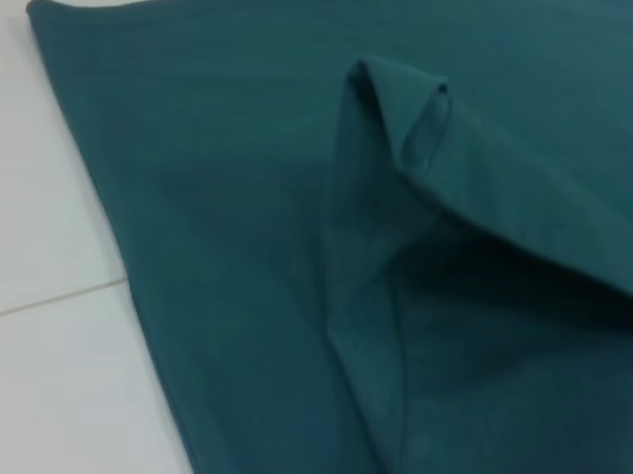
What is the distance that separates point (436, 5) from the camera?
0.45 meters

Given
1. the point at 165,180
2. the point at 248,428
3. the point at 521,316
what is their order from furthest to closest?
the point at 165,180 > the point at 521,316 > the point at 248,428

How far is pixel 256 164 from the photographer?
13.33 inches

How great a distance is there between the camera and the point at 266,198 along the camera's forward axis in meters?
0.32

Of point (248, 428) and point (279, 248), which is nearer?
point (248, 428)

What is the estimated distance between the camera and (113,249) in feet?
0.98

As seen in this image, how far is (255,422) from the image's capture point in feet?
0.80

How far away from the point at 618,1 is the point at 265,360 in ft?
1.06

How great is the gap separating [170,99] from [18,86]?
0.247 ft

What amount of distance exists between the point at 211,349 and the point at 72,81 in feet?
0.60

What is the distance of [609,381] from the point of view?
26.3 cm

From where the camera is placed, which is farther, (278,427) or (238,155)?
(238,155)

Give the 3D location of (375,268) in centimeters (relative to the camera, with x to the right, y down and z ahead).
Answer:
(2.2, 1.2, 29.0)

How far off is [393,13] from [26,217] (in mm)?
238

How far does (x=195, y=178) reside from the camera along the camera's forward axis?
0.33m

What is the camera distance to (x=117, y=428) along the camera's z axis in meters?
0.24

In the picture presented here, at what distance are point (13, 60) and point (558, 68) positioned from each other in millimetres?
275

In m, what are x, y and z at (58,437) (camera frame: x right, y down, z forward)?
(-0.080, 0.062, 0.238)

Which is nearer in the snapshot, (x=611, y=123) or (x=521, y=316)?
(x=521, y=316)

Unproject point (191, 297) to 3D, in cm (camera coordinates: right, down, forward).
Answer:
(-4.5, 2.2, 28.0)

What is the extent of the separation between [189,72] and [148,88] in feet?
0.08

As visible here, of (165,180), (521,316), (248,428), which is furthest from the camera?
(165,180)

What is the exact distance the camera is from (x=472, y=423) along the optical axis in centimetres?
24.8
